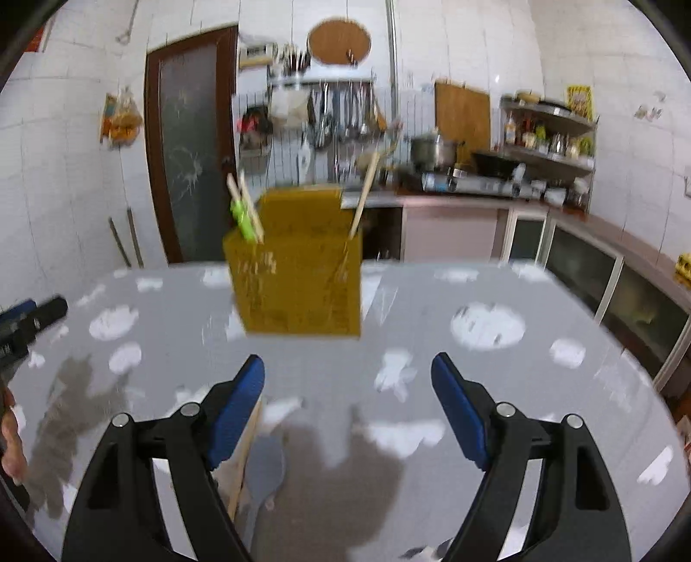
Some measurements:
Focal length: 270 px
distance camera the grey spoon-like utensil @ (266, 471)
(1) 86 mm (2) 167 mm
(2) 167 mm
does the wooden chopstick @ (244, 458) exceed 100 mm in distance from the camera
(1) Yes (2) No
(1) Yes
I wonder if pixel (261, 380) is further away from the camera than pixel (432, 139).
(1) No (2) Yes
(1) No
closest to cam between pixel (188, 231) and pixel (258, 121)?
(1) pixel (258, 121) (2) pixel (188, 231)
(1) pixel (258, 121)
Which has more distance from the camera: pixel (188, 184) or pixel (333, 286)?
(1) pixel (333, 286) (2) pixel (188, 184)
(2) pixel (188, 184)
